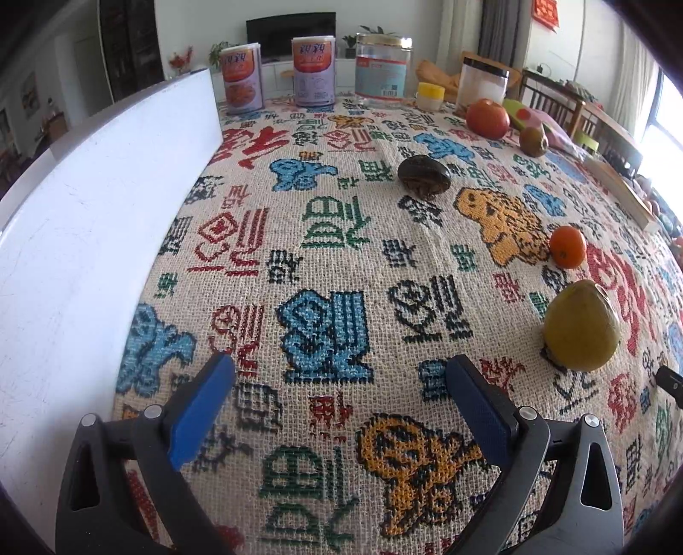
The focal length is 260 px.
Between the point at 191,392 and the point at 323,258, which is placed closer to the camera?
the point at 191,392

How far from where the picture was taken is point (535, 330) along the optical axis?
0.122m

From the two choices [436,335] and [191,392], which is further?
[436,335]

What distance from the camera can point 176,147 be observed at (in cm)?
16.7

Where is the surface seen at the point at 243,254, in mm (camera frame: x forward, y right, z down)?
(156, -59, -18)

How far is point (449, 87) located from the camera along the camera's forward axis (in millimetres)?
1351

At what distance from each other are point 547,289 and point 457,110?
39.2 centimetres

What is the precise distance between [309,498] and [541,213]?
11.24 inches

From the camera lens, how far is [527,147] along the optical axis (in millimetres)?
279

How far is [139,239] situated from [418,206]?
0.651 feet

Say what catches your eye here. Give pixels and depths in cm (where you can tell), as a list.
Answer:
- patterned cloth (332, 265): 14.9 cm
- pear (581, 327)

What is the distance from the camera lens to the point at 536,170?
0.256 meters

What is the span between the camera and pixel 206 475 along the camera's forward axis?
0.265 feet

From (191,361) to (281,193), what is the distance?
140 mm

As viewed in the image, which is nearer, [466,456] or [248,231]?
[466,456]

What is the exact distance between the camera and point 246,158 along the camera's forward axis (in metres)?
0.234

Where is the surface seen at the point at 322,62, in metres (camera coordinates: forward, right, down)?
(0.281, -0.023, -0.318)

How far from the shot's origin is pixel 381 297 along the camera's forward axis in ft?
0.452
